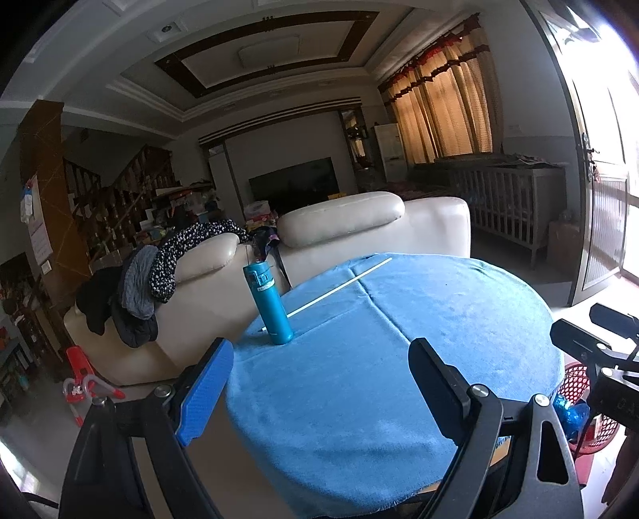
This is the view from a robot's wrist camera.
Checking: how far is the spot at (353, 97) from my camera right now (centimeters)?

The depth is 405.7 cm.

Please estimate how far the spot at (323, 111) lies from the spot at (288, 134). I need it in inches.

Roughly 34.5 in.

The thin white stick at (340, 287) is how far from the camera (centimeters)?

It's roughly 86.9 cm from the lens.

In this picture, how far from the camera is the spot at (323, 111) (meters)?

It's about 4.120 m away.

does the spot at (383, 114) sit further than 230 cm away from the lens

Yes

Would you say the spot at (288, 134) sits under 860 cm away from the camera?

Yes

